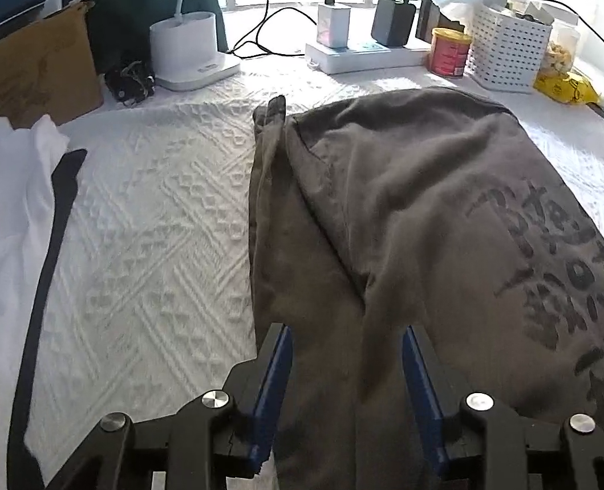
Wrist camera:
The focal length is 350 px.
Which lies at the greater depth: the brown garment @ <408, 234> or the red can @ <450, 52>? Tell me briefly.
Looks like the red can.

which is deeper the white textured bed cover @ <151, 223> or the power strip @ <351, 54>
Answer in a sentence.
That would be the power strip.

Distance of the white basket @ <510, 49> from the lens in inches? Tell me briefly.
Depth: 13.3 in.

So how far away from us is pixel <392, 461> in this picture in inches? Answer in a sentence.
It's about 4.3 in away.

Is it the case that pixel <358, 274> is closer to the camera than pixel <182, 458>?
no

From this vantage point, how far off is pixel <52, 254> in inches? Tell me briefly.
Around 7.7 in.

